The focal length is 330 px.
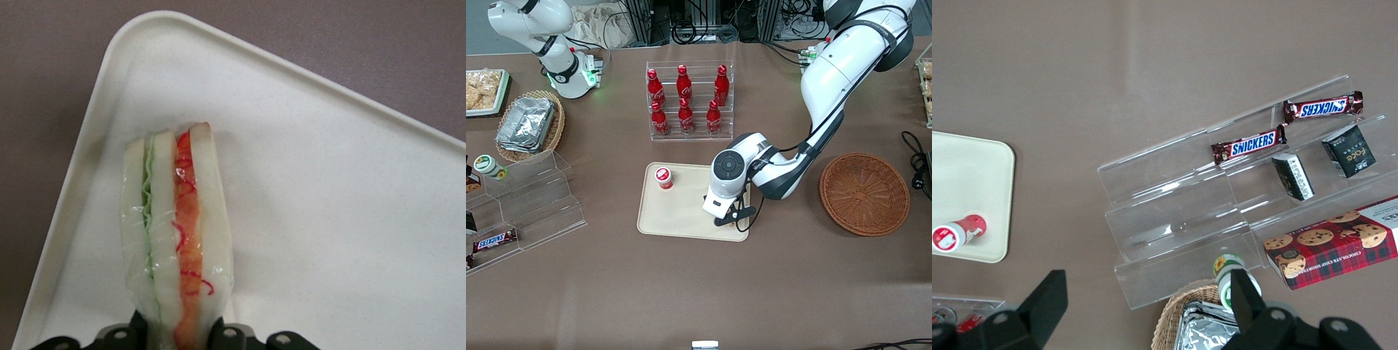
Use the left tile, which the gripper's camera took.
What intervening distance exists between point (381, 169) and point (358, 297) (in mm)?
87

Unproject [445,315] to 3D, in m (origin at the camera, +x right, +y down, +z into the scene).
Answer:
(0.141, 0.094, 0.220)

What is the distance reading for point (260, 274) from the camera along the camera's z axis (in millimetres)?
213

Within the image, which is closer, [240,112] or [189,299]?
[189,299]

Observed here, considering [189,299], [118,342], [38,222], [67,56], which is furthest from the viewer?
[38,222]

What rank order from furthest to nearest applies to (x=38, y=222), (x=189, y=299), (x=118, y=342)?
(x=38, y=222), (x=189, y=299), (x=118, y=342)

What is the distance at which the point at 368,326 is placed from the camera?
0.221 m

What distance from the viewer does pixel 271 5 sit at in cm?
18.2

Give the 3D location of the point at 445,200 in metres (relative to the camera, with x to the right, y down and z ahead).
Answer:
(0.131, 0.016, 0.204)

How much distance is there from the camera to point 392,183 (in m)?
0.201

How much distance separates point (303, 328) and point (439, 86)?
0.567 ft

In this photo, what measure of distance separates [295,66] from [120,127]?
10.7 centimetres

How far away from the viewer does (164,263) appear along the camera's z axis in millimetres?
135

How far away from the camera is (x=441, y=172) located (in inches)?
7.89

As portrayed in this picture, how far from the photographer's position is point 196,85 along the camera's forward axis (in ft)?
0.619

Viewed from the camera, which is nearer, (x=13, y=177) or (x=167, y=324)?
(x=167, y=324)

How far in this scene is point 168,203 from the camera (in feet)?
0.491

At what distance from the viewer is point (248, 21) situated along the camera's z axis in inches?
7.23

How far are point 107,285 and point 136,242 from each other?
0.091m

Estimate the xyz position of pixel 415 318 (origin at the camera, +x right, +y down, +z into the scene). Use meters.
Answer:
(0.122, 0.096, 0.220)

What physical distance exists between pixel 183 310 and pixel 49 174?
0.131 metres

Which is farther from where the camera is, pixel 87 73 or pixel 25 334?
pixel 25 334

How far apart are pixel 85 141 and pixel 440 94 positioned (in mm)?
210
